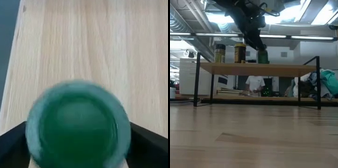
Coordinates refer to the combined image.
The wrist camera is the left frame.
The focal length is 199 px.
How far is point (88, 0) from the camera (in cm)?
22.3
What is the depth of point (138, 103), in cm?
18.4
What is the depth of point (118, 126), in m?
0.080
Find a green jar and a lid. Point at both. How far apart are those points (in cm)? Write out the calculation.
Green jar: pixel (79, 130), depth ≈ 8.1 cm
Lid: pixel (41, 139), depth ≈ 8.1 cm
Offset in the image plane ≈ 1.6 cm
Depth offset = 8.1 - 8.1 = 0.0 cm
Distance = sqrt(offset in the image plane^2 + depth offset^2) = sqrt(1.6^2 + 0.0^2) = 1.6 cm
